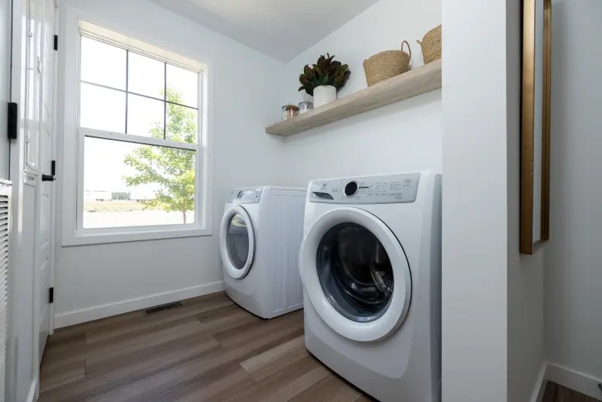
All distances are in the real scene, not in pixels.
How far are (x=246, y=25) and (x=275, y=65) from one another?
0.56m

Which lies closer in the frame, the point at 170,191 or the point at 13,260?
the point at 13,260

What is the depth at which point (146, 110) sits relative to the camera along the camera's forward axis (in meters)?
2.09

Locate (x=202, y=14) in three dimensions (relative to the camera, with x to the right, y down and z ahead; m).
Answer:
(-0.80, -1.50, 2.12)

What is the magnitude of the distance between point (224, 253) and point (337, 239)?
1170mm

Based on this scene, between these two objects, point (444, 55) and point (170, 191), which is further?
point (170, 191)

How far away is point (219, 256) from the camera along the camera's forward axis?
2.33 metres

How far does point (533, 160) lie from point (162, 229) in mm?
2278

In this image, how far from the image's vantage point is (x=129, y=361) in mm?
1312

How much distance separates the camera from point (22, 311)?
836mm

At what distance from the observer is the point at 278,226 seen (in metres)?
1.81

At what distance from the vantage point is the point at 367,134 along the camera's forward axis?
203cm

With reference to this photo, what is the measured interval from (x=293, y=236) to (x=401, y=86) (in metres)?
1.20

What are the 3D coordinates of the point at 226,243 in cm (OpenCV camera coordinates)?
(-61, 35, 214)

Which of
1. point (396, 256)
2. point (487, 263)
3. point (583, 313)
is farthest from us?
point (583, 313)

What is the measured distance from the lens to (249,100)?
2553mm

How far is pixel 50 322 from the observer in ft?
5.13

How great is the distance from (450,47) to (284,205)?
127 centimetres

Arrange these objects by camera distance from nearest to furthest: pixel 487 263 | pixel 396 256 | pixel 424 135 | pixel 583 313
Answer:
pixel 487 263, pixel 396 256, pixel 583 313, pixel 424 135

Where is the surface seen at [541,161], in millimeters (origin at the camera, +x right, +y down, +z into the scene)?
(948, -156, 1034)

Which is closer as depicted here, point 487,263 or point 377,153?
point 487,263

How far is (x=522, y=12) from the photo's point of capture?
0.83 meters

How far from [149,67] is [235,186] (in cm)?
117
